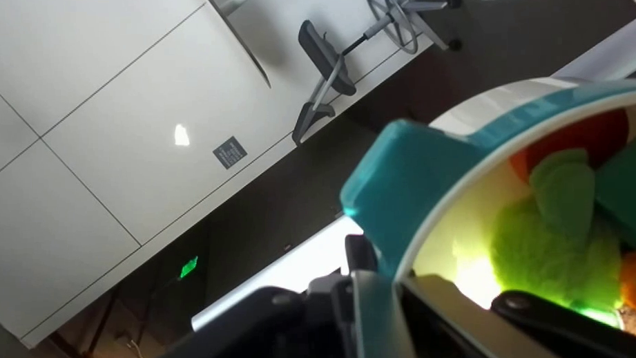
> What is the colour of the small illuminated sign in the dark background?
The small illuminated sign is green.
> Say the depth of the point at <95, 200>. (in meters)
The depth is 3.20 m.
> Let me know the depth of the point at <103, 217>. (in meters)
Somewhere near 3.23 m.
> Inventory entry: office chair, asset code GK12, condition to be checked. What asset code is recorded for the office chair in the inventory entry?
Asset code GK12.
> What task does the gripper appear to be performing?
The gripper appears to be handling a rounded container with soft, colourful items inside it.
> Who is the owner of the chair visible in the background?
The owner of the chair cannot be determined from the photograph.
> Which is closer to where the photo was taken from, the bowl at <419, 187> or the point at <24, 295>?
The bowl at <419, 187> is the nearer one.
